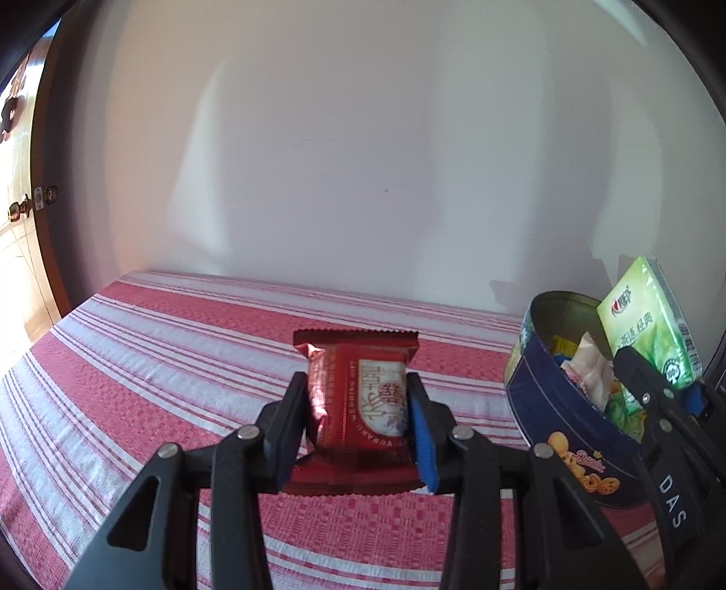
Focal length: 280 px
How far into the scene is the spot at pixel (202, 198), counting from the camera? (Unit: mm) About 351mm.
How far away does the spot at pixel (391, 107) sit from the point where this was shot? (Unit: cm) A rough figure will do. About 25cm.
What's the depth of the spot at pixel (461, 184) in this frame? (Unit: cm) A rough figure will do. About 29cm.
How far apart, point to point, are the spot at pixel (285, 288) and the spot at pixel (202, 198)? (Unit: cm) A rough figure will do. About 19cm.
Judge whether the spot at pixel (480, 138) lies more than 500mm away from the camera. No.
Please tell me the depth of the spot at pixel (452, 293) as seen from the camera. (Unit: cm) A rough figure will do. About 36cm.
